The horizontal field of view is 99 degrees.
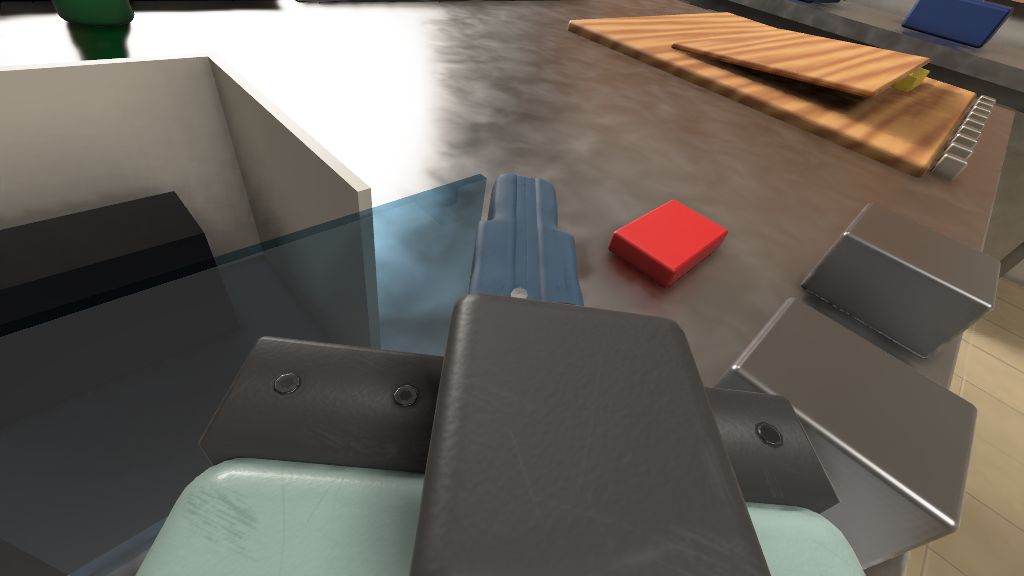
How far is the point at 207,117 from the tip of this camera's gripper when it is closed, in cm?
18.1

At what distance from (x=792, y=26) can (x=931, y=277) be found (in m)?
2.254

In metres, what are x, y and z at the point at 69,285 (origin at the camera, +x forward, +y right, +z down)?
(0.176, -0.177, -0.001)

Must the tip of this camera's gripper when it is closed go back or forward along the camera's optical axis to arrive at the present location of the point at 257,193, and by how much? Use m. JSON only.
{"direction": "forward", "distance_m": 0.086}

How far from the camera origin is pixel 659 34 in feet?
3.127

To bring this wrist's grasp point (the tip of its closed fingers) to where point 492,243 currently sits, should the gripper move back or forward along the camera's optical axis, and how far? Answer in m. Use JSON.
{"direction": "back", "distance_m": 0.040}

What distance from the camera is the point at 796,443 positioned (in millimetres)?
74

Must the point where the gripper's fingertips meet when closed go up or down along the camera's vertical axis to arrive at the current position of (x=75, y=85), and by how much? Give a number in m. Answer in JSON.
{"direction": "up", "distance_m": 0.057}

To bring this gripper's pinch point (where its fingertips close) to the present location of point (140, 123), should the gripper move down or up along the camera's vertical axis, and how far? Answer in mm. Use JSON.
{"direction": "up", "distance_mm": 50}

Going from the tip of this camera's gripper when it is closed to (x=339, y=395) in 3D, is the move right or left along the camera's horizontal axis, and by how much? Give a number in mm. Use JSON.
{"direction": "left", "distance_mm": 29}

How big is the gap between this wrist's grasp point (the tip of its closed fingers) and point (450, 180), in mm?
274

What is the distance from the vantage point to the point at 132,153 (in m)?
0.210

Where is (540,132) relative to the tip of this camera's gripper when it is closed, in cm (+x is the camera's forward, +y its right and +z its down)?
(37.0, 3.2, -15.9)

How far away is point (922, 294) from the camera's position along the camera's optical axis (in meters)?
0.320

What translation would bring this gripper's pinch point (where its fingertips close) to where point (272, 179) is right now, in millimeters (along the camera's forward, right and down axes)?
(56, -118, -25)

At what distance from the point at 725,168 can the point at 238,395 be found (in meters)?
0.585

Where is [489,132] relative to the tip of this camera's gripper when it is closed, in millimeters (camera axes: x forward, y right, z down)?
(346, -28, -150)

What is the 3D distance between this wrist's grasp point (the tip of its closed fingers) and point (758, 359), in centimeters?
15.2

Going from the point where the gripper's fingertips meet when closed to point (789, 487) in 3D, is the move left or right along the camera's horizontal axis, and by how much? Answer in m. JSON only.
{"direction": "right", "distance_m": 0.041}

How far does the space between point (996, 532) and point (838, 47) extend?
1.439 meters
